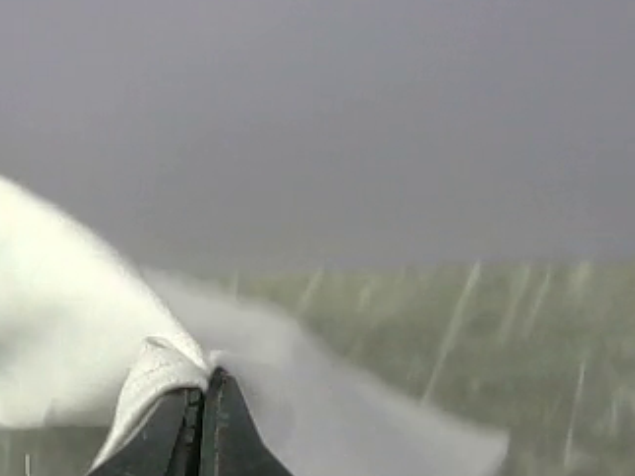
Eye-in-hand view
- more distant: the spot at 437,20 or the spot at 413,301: the spot at 413,301
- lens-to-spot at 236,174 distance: 70.4 cm
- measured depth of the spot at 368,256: 75.8 cm
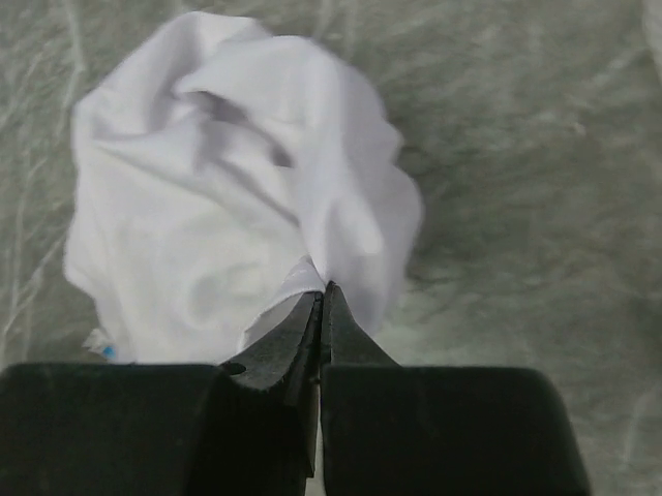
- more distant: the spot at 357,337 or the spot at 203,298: the spot at 203,298
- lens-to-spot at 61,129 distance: 36.3 cm
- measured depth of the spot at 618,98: 23.8 cm
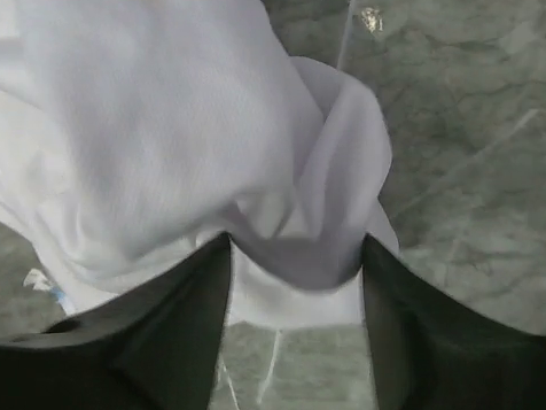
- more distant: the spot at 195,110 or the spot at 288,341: the spot at 288,341
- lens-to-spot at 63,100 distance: 13.1 cm
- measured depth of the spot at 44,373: 5.0 cm
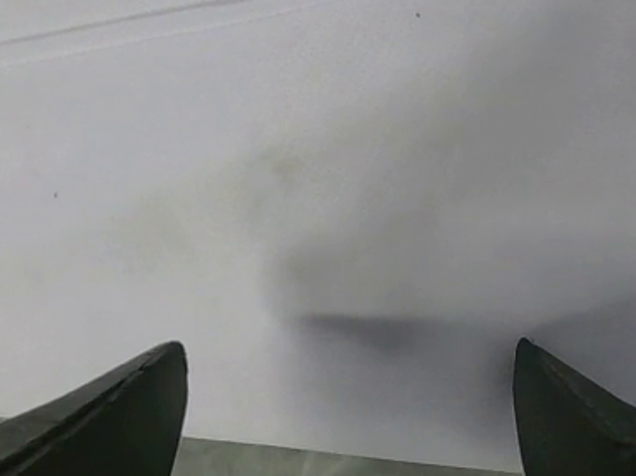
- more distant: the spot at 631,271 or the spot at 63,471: the spot at 631,271
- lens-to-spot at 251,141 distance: 16.4 cm
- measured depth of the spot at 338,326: 16.7 cm
